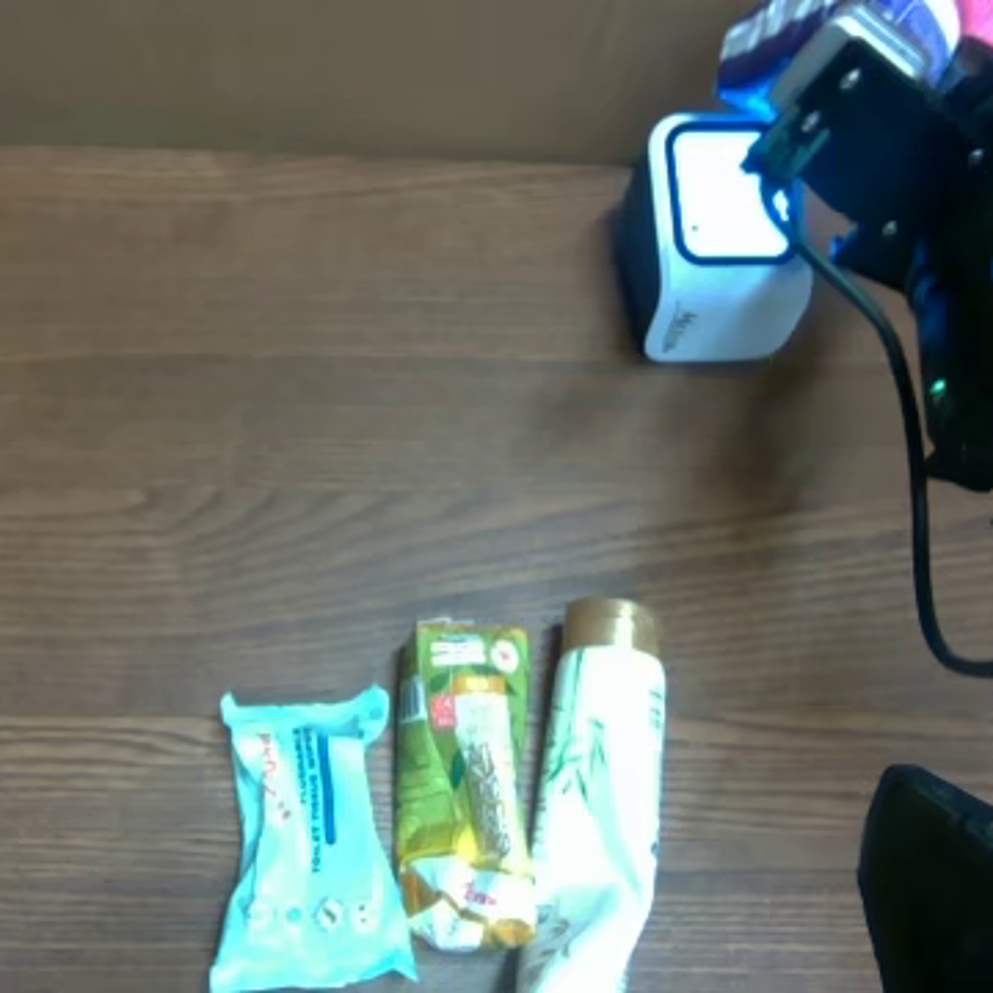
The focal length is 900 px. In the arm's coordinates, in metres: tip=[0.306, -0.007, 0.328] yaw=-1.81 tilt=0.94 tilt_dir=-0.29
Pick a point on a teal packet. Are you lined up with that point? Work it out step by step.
Teal packet: at (313, 936)
Spot straight below the gripper: (313, 925)
Gap right in the picture ≈ 0.000 m
Gap up in the picture ≈ -0.004 m
Picture right, in the arm's axes = (cos(yaw), sin(yaw)) = (cos(-1.81), sin(-1.81)) = (-0.237, -0.972)
Picture up, in the arm's axes = (-sin(yaw), cos(yaw)) = (0.972, -0.237)
Move = gap right * picture right + gap up * picture up = 0.000 * (-0.237, -0.972) + (-0.004) * (0.972, -0.237) = (-0.004, 0.001) m
Goal = tip + move = (0.306, -0.007) + (-0.004, 0.001) = (0.302, -0.006) m
Distance to move = sqrt((-0.004)^2 + 0.001^2) = 0.004 m
Lined up (within 0.02 m)? 0.004 < 0.02, so yes
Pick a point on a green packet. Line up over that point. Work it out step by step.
Green packet: at (467, 666)
Spot straight below the gripper: (313, 925)
Gap right in the picture ≈ 0.063 m
Gap up in the picture ≈ 0.105 m
Picture right, in the arm's axes = (cos(yaw), sin(yaw)) = (cos(-1.81), sin(-1.81)) = (-0.237, -0.972)
Picture up, in the arm's axes = (-sin(yaw), cos(yaw)) = (0.972, -0.237)
Move = gap right * picture right + gap up * picture up = 0.063 * (-0.237, -0.972) + 0.105 * (0.972, -0.237) = (0.087, -0.086) m
Goal = tip + move = (0.306, -0.007) + (0.087, -0.086) = (0.393, -0.093) m
Distance to move = sqrt(0.087^2 + (-0.086)^2) = 0.122 m
Lined up to begin with (within 0.02 m)? 0.122 >= 0.02, so no
